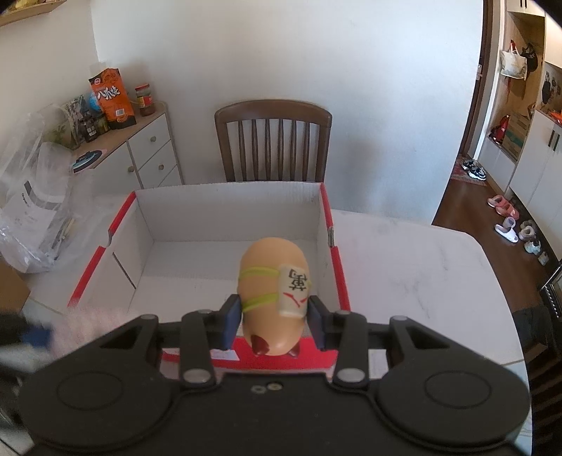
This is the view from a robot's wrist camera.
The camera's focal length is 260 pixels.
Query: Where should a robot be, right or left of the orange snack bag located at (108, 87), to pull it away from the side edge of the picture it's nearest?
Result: right
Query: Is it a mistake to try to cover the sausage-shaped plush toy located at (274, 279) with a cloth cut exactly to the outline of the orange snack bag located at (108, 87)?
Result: no
